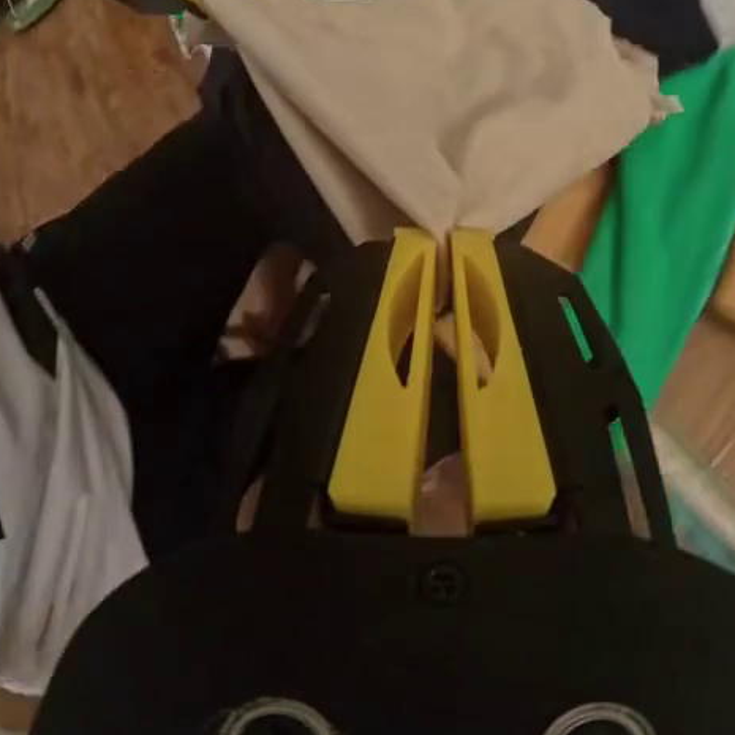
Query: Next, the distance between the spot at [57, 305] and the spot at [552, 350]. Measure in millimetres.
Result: The distance is about 431 millimetres.
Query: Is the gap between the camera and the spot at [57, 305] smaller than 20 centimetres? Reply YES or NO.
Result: NO.
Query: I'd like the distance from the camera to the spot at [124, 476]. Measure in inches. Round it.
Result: Estimated at 14 inches.
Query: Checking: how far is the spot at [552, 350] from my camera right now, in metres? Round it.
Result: It's about 0.08 metres away.
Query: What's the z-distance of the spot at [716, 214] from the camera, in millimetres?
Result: The spot at [716, 214] sits about 286 millimetres away.
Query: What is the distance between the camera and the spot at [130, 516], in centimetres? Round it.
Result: 34 centimetres from the camera.
